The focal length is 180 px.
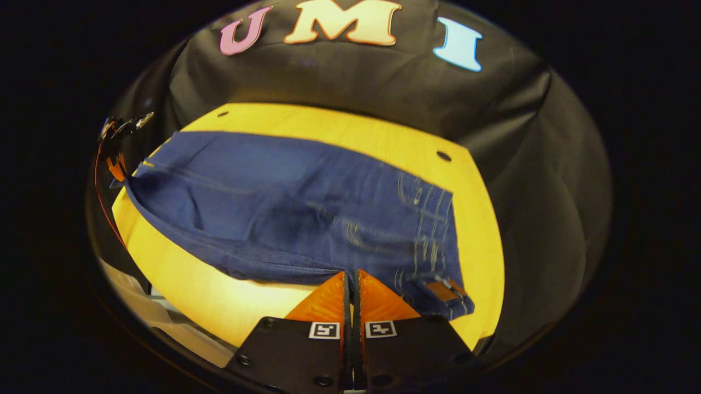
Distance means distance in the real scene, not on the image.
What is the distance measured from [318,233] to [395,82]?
1.480 feet

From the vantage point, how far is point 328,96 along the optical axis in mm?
442

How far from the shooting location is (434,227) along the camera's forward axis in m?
0.26

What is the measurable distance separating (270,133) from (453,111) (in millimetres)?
503

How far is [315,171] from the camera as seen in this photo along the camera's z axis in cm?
30.7

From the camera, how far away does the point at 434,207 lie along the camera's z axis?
289 millimetres

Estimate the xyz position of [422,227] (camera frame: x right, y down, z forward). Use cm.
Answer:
(11.3, 4.8, 26.0)

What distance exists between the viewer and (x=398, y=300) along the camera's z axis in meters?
0.09

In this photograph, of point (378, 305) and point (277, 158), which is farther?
point (277, 158)

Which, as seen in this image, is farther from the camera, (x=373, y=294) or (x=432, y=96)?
(x=432, y=96)

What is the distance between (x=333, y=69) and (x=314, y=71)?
6.2cm

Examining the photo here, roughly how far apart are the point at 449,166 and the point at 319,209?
1.161 feet

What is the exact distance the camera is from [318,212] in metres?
0.26

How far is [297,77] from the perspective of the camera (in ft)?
1.28

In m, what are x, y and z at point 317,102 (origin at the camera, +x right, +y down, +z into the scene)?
(-0.109, -0.359, 0.471)

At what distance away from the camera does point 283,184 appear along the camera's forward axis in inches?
10.89

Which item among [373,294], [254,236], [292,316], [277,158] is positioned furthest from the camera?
[277,158]

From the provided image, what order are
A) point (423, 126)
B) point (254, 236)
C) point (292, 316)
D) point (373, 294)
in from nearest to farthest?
point (292, 316), point (373, 294), point (254, 236), point (423, 126)

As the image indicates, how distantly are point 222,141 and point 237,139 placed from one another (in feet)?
0.17

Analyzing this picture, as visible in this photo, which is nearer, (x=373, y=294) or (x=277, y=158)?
(x=373, y=294)

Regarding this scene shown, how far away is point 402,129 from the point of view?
0.48 metres

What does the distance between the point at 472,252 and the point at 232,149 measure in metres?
0.56

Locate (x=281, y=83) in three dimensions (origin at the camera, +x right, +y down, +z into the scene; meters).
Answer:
(-0.230, -0.440, 0.419)
